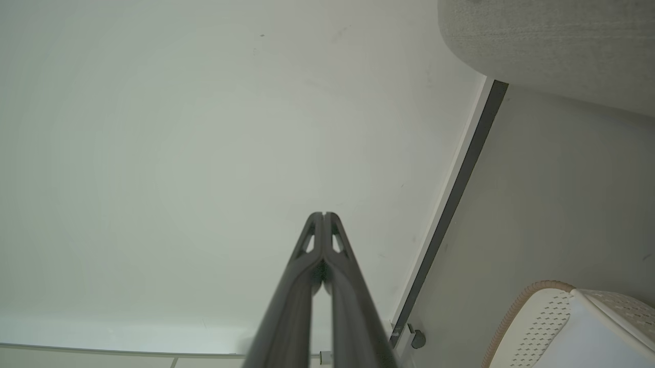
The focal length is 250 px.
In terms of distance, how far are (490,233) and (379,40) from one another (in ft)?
1.77

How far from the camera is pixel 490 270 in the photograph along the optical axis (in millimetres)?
634

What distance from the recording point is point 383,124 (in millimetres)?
627

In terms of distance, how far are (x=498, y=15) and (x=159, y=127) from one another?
2.185 feet

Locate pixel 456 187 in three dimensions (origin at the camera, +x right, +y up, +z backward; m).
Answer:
(0.380, 0.047, -0.730)

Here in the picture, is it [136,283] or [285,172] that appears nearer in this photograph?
[285,172]

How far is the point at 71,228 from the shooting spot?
2.312 ft

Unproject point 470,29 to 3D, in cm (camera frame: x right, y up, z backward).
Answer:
(15.5, 18.9, -26.3)

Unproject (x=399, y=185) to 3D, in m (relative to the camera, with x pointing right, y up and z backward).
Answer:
(0.210, 0.053, -0.723)

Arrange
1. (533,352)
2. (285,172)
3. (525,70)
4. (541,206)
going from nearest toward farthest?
(525,70) < (533,352) < (541,206) < (285,172)

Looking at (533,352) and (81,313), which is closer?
(533,352)

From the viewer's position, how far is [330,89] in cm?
57.4

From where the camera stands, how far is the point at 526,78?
0.25m

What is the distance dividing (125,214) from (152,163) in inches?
7.74

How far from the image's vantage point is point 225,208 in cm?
72.1

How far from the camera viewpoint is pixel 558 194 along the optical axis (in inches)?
18.52

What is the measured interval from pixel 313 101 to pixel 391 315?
0.90 meters

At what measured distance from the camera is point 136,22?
0.47 m

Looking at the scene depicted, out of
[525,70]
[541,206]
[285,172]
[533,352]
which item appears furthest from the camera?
[285,172]

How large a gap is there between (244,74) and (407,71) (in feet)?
1.20

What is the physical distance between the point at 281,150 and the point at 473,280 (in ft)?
2.09

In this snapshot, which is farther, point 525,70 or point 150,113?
point 150,113

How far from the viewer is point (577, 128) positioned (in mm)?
436
